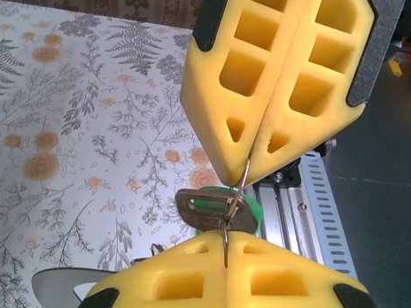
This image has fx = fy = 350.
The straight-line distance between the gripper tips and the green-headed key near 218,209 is 0.4 in.
